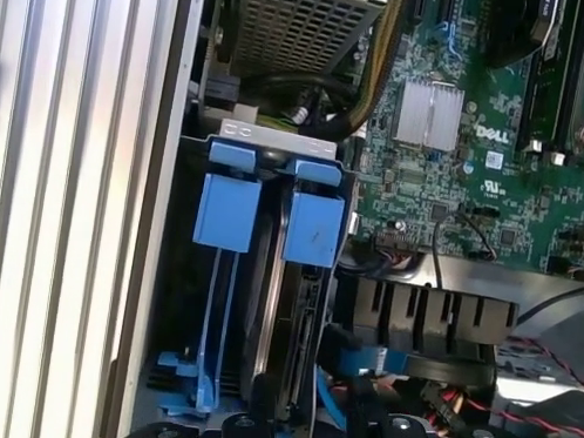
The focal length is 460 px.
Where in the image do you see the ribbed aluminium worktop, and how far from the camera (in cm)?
(45, 194), 30.4 cm

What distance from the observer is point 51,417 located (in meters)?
0.31

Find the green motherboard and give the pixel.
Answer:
(467,183)

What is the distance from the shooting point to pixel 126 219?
1.029 feet

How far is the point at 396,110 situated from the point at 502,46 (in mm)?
75

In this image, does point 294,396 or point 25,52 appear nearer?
point 294,396

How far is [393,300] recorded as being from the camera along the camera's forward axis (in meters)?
0.25

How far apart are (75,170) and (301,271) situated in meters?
0.20

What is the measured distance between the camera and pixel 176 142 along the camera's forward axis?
0.15 m

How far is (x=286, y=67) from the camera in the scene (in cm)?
25.2

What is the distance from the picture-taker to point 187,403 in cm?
19.5

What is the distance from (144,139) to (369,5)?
195 millimetres

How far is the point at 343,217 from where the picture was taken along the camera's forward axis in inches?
7.16

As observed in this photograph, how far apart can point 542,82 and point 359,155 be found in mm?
165

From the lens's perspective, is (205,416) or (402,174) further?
(402,174)

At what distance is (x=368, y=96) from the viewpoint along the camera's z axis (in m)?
0.25

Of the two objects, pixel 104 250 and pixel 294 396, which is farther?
pixel 104 250

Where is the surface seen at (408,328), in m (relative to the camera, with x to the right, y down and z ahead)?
(0.064, 0.060, 0.251)

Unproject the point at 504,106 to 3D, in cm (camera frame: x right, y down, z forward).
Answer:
(15.6, -8.2, 34.5)
